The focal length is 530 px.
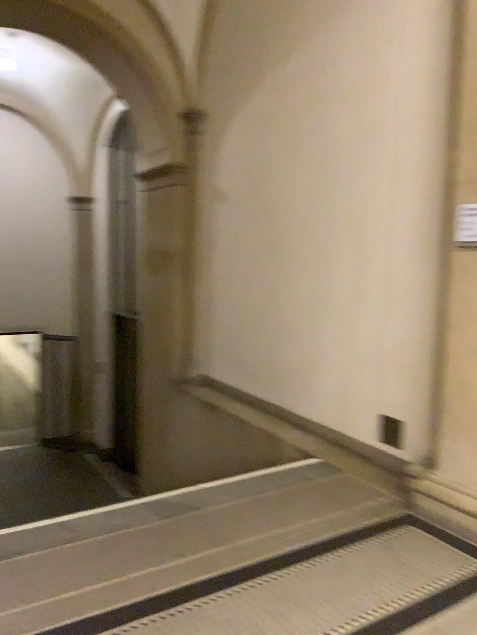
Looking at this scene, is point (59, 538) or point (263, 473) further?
point (263, 473)

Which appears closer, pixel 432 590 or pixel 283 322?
pixel 432 590

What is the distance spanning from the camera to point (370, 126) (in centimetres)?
391

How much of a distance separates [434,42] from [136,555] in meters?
3.53

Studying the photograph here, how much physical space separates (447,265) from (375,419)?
1327mm

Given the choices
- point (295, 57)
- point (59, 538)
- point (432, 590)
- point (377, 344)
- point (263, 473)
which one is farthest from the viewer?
point (295, 57)

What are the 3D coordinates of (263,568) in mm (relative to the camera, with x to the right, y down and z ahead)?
(115, 1217, 2551)

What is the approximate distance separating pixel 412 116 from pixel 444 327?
1.46 m

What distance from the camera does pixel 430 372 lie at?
3506 mm

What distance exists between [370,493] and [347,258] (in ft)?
5.78

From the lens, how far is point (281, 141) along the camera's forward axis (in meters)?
4.91

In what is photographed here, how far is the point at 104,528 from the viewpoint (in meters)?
2.88

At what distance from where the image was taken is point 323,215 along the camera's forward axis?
4.40 metres

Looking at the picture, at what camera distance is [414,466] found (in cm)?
343

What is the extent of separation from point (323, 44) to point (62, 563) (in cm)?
418

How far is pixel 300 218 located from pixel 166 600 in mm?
3263

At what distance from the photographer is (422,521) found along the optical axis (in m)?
3.06

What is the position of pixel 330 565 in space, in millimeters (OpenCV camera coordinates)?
(444, 1223, 2588)

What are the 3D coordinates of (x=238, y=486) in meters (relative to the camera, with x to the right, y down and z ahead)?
(-0.01, 1.12, 3.46)

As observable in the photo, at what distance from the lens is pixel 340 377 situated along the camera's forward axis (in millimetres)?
4270

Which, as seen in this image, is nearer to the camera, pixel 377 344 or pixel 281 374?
pixel 377 344

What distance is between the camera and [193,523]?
2.96m

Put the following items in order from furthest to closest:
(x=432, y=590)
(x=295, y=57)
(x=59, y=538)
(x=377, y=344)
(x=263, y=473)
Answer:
(x=295, y=57), (x=377, y=344), (x=263, y=473), (x=59, y=538), (x=432, y=590)
